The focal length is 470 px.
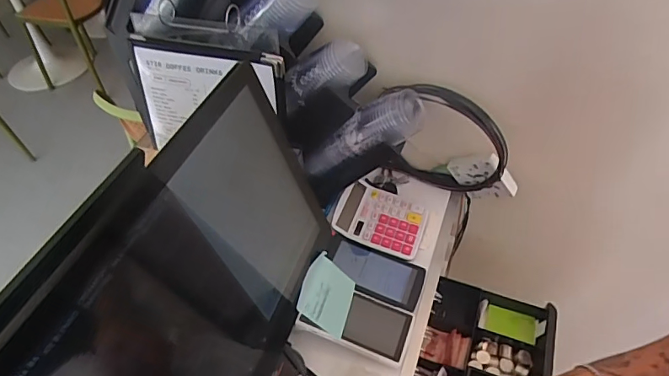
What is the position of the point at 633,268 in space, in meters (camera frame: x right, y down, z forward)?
(0.542, 0.146, 0.855)

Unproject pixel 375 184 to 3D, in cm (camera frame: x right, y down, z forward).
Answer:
(7.4, -0.7, 85.3)

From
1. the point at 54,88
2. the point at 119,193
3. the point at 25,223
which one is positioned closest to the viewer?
the point at 119,193

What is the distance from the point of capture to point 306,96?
683 mm

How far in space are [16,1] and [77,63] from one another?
374 mm

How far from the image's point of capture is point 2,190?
202.9 cm

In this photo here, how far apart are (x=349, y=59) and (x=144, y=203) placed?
1.086ft

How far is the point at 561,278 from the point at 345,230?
47.8 centimetres

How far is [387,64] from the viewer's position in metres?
0.765

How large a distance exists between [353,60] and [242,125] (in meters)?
0.266

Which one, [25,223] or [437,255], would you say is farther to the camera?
[25,223]

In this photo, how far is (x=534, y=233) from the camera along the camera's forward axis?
0.899 metres

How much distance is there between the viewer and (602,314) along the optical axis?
91.6cm

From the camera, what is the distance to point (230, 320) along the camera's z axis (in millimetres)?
566

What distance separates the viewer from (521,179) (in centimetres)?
84.5

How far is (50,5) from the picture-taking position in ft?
6.729

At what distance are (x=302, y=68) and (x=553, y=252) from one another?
59.8 cm

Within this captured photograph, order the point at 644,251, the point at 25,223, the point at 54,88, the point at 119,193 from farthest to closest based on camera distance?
the point at 54,88 > the point at 25,223 > the point at 644,251 > the point at 119,193

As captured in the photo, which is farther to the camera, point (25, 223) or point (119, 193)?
point (25, 223)

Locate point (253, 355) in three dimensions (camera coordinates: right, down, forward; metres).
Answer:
(-0.099, 0.205, 0.577)

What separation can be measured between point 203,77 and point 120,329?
33.2 centimetres

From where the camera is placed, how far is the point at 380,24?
0.698 meters

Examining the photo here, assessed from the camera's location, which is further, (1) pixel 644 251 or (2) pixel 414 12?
(1) pixel 644 251
